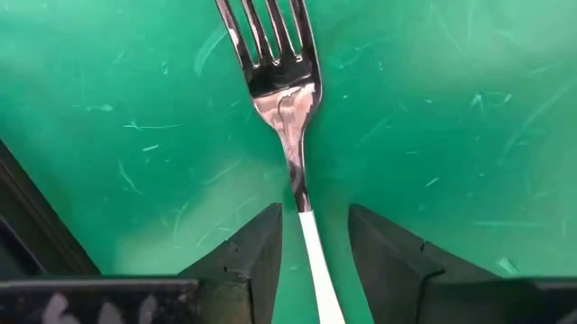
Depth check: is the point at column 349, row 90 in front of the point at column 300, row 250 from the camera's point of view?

Yes

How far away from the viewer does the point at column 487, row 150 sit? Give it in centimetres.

That's 10.0 centimetres.

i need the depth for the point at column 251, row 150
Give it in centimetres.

The camera is 11.5 centimetres from the point at column 251, row 150.

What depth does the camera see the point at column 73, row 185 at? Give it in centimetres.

It's roughly 13.4 centimetres from the lens.

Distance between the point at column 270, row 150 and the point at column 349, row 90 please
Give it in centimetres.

About 3.7 centimetres apart.

